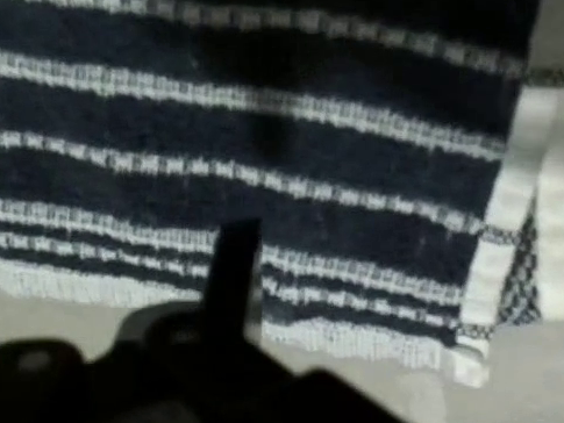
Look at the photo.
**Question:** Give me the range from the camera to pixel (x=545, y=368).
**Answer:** It's 23 centimetres away.

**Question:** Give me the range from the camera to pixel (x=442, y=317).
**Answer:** It's 20 centimetres away.

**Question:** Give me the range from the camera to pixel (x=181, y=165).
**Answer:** It's 19 centimetres away.

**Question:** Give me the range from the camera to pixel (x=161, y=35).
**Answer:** It's 17 centimetres away.

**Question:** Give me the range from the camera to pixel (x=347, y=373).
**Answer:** It's 25 centimetres away.

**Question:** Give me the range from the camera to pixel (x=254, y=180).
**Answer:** It's 19 centimetres away.

